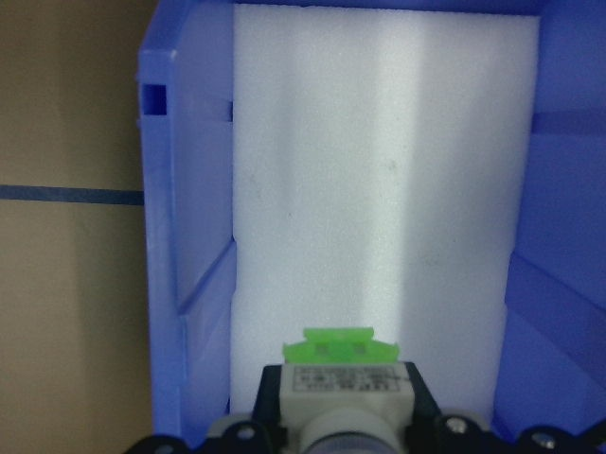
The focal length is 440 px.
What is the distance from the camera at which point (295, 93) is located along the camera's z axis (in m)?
0.280

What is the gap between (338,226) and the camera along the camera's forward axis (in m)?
0.299

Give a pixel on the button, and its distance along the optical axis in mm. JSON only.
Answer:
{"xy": [346, 392], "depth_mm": 132}

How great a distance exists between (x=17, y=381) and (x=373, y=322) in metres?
0.275

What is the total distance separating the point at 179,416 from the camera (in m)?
0.193

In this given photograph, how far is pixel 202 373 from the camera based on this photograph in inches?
8.88

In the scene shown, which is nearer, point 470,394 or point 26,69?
point 26,69

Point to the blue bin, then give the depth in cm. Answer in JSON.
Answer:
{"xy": [186, 190], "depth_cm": 18.7}

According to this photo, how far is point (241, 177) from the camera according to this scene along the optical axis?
0.291 meters

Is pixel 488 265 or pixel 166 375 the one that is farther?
pixel 488 265

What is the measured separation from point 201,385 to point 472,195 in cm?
20.7

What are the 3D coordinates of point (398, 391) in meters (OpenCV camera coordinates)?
(0.028, 0.050, 0.132)

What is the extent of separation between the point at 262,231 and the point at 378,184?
8.4 centimetres

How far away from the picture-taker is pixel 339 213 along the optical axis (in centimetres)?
29.7

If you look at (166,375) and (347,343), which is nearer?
(347,343)

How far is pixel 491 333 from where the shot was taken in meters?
0.314

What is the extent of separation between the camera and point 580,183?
0.790 feet

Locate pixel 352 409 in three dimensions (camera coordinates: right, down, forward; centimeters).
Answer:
(1.4, 5.4, 13.0)

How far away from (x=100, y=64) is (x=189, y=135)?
143 millimetres
